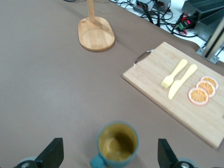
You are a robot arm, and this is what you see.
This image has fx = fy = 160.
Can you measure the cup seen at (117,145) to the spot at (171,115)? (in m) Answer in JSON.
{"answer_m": 0.174}
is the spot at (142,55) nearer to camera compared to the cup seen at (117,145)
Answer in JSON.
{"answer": false}
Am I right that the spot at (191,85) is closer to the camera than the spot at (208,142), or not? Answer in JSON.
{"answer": false}
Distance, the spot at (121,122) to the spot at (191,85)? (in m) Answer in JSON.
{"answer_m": 0.252}
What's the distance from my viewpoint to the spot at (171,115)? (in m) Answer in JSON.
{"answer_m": 0.446}
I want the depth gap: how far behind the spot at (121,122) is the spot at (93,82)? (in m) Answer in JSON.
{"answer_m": 0.081}
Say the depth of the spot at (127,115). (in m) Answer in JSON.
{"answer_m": 0.452}
